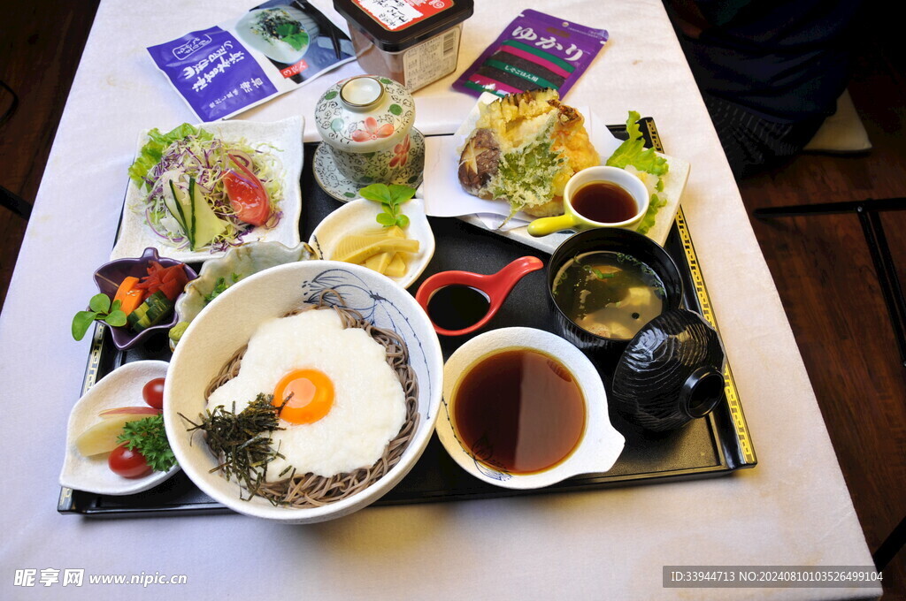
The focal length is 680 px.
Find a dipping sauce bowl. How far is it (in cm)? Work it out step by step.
Location: (525, 411)
Endpoints: (444, 380), (624, 445)
Size in pixels = √((624 − 444)² + (445 − 380)²) = 191 px
Physical size ≈ 13.9 cm
Distance from the camera = focal length × physical size / size in pixels = 680 × 13.9 / 191 = 49.5 cm
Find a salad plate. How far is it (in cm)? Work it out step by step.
Location: (247, 142)
Endpoints: (111, 254), (303, 151)
Size in pixels = √((303 − 111)² + (254 − 151)²) = 218 px
Physical size ≈ 19.9 cm
Distance from the camera = focal length × physical size / size in pixels = 680 × 19.9 / 218 = 62.1 cm
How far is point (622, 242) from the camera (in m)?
0.552
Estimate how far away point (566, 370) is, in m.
0.510
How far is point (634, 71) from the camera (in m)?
0.726
